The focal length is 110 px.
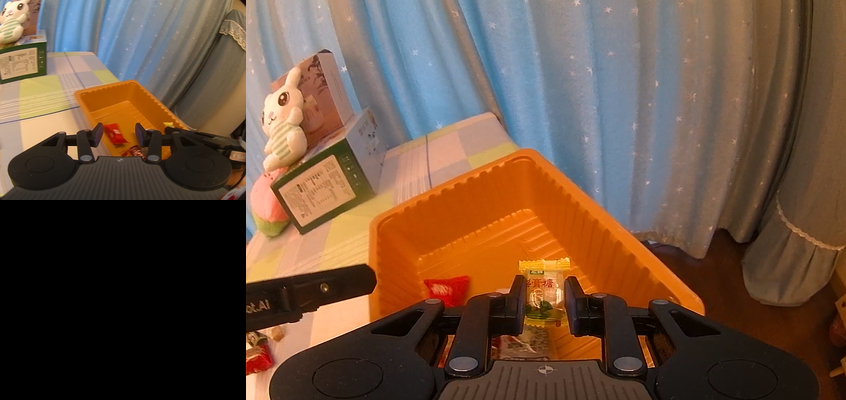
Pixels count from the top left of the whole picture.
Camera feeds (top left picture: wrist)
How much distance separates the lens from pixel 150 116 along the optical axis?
1.129 feet

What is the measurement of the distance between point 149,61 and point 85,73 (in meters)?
0.62

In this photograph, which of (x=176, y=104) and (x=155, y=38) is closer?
(x=155, y=38)

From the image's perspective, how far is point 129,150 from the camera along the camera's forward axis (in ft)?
0.81

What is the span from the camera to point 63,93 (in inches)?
12.75

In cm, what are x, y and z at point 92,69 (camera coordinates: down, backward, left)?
(-12.3, -48.1, 12.1)

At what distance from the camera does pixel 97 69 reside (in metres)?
0.49

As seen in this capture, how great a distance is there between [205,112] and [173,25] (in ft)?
2.73

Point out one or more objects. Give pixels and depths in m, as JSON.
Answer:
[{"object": "checked table", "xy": [46, 95], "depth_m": 0.293}, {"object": "orange tray", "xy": [108, 90], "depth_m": 0.316}, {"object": "darker red foil candy", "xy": [135, 152], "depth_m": 0.240}]

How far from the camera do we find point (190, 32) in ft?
2.32

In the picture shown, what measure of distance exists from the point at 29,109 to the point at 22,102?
0.04 meters

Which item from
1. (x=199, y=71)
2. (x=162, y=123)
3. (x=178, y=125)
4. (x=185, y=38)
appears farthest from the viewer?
(x=199, y=71)

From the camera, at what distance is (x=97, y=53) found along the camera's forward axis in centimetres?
71.4

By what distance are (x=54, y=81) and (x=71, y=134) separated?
20.5 cm

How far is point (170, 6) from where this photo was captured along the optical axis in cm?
56.3

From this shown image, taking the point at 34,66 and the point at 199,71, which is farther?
the point at 199,71

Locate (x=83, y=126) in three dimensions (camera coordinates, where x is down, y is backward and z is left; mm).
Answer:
(71, -270, 89)

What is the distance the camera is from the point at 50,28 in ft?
1.44
